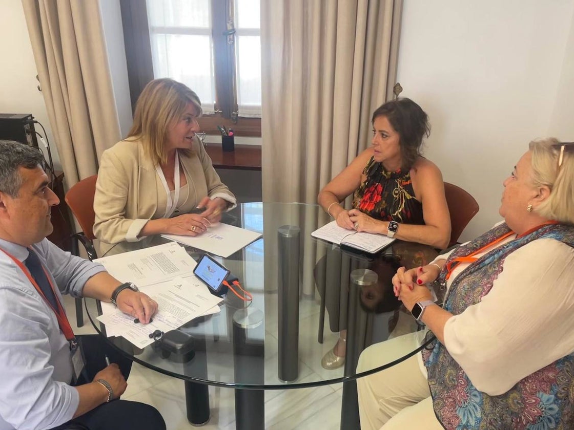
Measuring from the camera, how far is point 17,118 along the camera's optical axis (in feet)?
7.78

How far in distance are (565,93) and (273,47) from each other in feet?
4.54

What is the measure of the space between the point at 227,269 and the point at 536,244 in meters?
0.99

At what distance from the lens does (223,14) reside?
8.75 ft

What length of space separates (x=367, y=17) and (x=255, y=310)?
150 cm

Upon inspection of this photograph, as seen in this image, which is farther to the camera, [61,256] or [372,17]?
[372,17]

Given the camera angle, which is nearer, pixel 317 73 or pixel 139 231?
pixel 139 231

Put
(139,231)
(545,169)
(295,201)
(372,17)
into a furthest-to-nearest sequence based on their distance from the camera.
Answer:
(295,201) > (372,17) > (139,231) > (545,169)

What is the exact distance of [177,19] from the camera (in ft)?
8.90

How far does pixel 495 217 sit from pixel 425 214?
29.0 inches

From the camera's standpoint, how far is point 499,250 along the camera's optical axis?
1.19 metres

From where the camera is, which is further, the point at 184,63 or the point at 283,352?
the point at 184,63

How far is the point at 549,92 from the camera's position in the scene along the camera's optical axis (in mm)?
2072

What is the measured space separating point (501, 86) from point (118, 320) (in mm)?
1969

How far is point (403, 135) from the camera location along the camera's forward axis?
1.88m

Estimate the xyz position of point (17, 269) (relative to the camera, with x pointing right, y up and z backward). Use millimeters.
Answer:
(-652, -132, -1045)

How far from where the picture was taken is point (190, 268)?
1522 millimetres

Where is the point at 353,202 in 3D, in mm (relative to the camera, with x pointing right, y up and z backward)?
(324, 61, -2127)

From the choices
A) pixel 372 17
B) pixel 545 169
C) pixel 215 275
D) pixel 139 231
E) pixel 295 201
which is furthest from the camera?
pixel 295 201

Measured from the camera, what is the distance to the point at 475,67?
209 centimetres

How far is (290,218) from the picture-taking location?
2.08 metres

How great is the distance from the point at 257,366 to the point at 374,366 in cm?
32

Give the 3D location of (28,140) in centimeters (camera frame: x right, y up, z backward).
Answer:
(-146, 42, -244)
